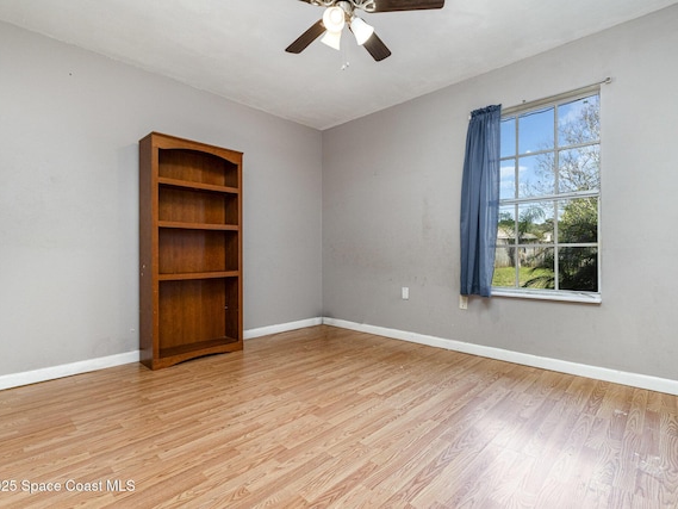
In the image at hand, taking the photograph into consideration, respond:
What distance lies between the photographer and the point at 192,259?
357 cm

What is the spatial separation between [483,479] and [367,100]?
12.2 ft

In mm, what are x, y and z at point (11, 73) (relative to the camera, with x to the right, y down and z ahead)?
(-2486, -1379, 2693)

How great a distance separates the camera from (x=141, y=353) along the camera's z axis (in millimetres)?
3240

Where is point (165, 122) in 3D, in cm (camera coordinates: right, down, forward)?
(-172, -131, 344)

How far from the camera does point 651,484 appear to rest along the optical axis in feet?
4.66

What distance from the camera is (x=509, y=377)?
2.71 metres

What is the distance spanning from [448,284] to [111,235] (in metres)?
3.27

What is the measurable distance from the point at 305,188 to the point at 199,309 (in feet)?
6.80

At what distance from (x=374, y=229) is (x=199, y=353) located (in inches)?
93.4

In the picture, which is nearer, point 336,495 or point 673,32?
point 336,495

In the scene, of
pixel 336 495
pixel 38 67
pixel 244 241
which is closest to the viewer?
pixel 336 495

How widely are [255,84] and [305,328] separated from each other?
117 inches

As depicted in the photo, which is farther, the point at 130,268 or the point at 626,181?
the point at 130,268

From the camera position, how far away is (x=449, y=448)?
68.5 inches

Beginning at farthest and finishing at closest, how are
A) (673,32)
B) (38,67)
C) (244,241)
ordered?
(244,241)
(38,67)
(673,32)

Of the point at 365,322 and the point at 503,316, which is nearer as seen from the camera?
the point at 503,316

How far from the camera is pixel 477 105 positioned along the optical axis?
3.30m

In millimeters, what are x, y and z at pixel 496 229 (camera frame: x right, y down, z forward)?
(1479, -235, 3107)

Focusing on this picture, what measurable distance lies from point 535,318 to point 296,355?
225 centimetres

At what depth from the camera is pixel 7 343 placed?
2662 millimetres

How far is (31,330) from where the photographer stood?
9.03ft

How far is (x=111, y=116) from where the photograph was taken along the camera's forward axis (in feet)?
10.2
